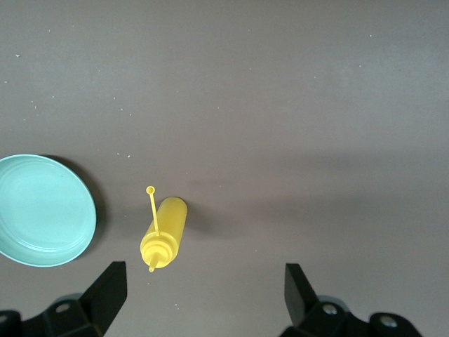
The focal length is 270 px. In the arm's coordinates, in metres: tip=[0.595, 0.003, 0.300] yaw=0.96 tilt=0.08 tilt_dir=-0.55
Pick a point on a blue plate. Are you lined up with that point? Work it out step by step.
Blue plate: at (47, 206)
Going straight down, the gripper lands at: (217, 170)
Offset right in the picture: about -0.295 m
Offset up in the picture: about -0.059 m
Picture right, in the arm's axes = (cos(yaw), sin(yaw)) = (cos(0.96), sin(0.96)) = (0.574, 0.819)
Picture up, in the arm's axes = (-sin(yaw), cos(yaw)) = (-0.819, 0.574)
Move = offset right * picture right + offset up * picture up = -0.295 * (0.574, 0.819) + (-0.059) * (-0.819, 0.574) = (-0.121, -0.275) m
Target = tip + move = (0.595, 0.003) + (-0.121, -0.275) = (0.474, -0.272) m
Length of the move = sqrt((-0.121)^2 + (-0.275)^2) = 0.300 m
Lined up (within 0.02 m)? 0.300 >= 0.02, so no
